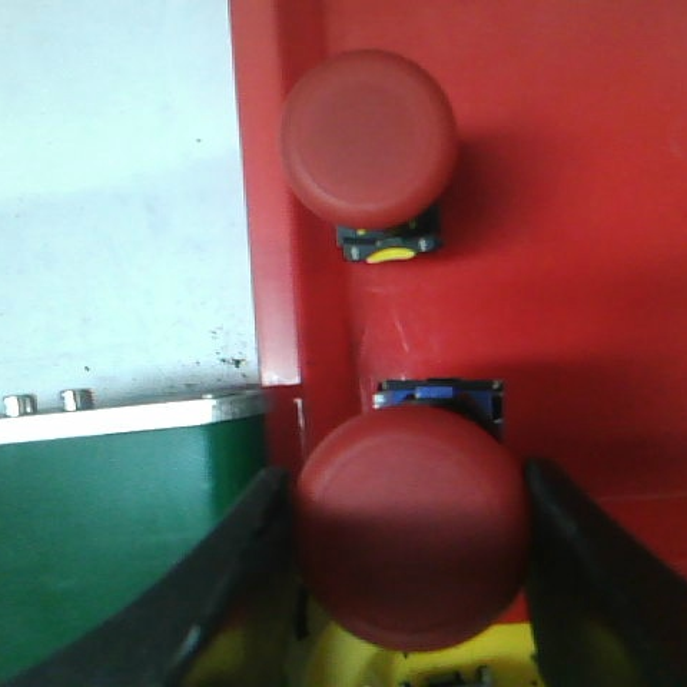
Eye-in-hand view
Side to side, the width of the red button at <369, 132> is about 38 mm.
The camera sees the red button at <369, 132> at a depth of 151 mm.
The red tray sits 220 mm from the camera.
